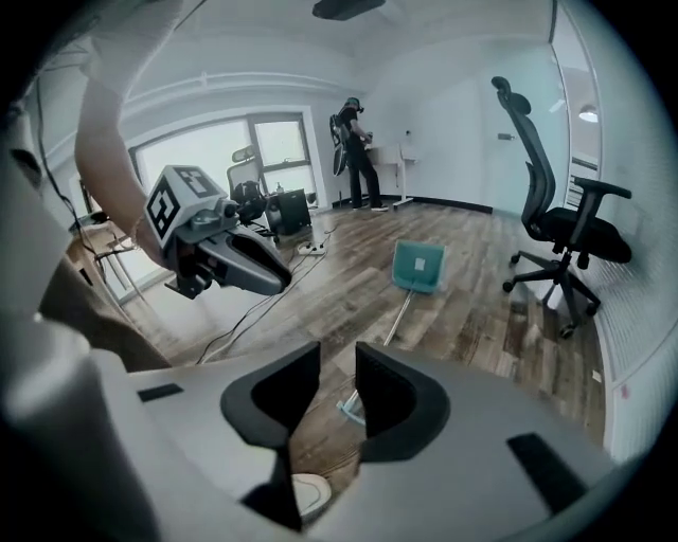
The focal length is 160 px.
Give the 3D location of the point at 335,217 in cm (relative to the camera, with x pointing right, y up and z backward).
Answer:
(-2.7, 73.2, -230.6)

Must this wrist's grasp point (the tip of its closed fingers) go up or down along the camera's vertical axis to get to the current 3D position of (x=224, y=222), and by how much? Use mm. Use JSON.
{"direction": "up", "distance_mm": 110}

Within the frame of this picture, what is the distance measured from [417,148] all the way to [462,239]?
181.1 cm

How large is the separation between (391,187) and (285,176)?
192.7 centimetres

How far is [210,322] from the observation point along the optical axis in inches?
31.21

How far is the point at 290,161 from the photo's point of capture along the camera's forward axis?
2.443 metres

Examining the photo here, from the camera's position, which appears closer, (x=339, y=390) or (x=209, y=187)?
(x=209, y=187)

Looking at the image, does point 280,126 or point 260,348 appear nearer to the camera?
point 260,348

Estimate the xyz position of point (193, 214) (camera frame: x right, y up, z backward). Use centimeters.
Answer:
(-15.8, 5.8, -13.6)

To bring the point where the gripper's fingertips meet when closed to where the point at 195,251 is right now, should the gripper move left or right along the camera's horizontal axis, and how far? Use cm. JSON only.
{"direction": "left", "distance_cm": 14.7}

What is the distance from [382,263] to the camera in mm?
1072

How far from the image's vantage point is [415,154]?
2001mm

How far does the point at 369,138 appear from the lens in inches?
75.21

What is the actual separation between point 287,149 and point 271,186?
73.1 centimetres

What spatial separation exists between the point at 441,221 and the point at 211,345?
2.259 metres

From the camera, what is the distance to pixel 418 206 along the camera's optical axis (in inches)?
88.04

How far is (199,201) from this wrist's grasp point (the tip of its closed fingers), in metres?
0.191

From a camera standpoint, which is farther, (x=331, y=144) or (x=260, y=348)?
(x=331, y=144)

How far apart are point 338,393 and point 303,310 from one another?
1.455ft

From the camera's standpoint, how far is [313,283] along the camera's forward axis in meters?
0.998

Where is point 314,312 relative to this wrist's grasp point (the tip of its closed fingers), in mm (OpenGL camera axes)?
(-109, -178, -674)

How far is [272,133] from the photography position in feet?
6.810

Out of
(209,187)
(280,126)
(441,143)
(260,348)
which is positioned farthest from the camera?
(280,126)

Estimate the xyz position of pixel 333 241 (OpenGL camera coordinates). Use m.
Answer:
(-0.038, 0.242, -1.527)

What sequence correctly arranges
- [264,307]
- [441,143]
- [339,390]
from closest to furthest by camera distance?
[339,390]
[264,307]
[441,143]

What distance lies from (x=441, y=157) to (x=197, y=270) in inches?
113.11

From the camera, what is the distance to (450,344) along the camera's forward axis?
504mm
